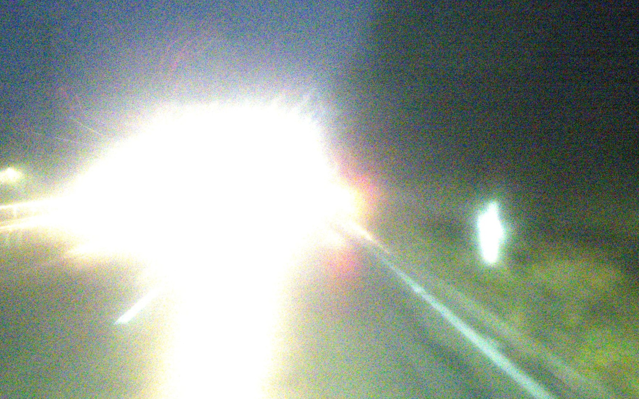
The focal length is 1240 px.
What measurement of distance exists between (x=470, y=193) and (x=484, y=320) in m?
3.38

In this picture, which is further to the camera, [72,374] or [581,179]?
[581,179]

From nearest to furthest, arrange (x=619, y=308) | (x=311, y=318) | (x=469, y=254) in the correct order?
1. (x=619, y=308)
2. (x=311, y=318)
3. (x=469, y=254)

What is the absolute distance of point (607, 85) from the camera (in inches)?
1084

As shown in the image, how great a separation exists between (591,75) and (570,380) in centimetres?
2321

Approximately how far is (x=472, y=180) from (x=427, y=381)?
7.81 metres

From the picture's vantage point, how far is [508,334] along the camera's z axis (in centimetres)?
1187

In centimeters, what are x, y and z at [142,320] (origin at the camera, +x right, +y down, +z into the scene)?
(-192, 130, 1344)

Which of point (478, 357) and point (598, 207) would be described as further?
point (598, 207)

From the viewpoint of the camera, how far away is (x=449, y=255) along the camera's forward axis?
1871 centimetres

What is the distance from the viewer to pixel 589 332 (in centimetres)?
1020

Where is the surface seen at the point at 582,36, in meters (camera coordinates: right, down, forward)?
(5.95, -3.69, 28.21)

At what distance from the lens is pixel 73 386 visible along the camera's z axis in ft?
28.8

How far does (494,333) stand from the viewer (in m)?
11.6

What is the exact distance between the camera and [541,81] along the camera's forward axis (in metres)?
36.9

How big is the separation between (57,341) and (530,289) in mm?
5077

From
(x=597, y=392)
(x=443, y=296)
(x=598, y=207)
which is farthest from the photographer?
(x=598, y=207)

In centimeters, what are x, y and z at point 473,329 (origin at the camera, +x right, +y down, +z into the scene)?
(152, 127, 1230)

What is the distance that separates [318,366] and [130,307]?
4.32m

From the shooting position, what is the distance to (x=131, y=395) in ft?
28.2

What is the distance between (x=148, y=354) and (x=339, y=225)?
19351mm

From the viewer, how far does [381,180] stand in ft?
97.8

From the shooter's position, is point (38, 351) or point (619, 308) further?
point (619, 308)
